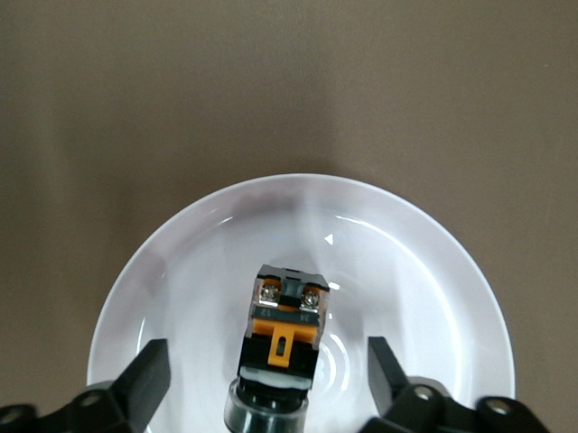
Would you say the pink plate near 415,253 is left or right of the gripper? Right
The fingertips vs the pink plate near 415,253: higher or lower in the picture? Lower
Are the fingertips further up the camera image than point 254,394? Yes
